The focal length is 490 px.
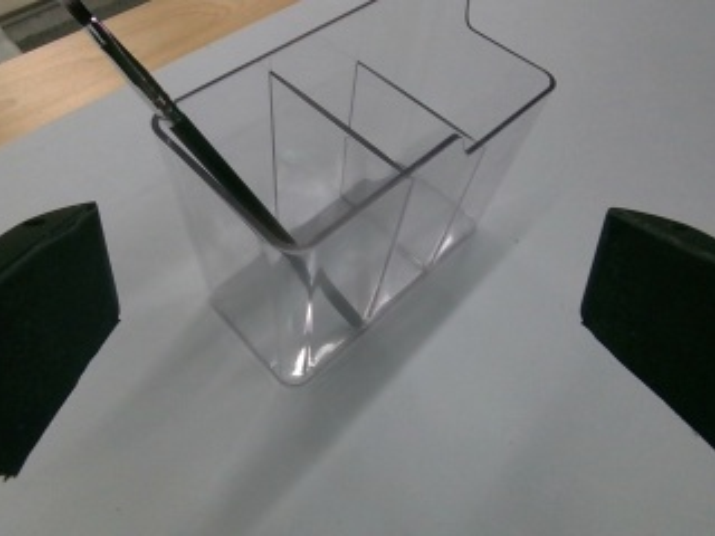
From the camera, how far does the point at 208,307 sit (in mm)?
209

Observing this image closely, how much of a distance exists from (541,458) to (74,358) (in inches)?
6.92

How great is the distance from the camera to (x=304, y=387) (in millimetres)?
196

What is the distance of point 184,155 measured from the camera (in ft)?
0.397

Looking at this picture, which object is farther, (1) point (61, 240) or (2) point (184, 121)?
(2) point (184, 121)

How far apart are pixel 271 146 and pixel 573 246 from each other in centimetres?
16.1

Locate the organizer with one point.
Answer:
(374, 190)

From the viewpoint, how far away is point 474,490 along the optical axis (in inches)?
7.19

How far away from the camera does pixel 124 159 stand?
0.816 ft

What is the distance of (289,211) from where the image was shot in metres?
0.209

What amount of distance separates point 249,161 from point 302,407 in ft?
0.318

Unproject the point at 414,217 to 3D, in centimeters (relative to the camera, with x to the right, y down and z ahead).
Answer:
(1.7, -1.6, 15.5)

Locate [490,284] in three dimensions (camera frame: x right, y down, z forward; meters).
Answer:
(0.061, 0.008, 0.232)

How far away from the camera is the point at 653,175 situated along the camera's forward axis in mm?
282

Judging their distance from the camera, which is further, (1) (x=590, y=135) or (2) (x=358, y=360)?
(1) (x=590, y=135)

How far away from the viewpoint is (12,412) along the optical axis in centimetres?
6.1

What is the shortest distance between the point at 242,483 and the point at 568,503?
12.1 centimetres

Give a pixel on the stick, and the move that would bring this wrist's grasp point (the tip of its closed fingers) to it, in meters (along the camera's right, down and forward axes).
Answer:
[184, 123], offset (-0.043, -0.034, 0.020)

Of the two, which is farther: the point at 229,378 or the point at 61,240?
the point at 229,378
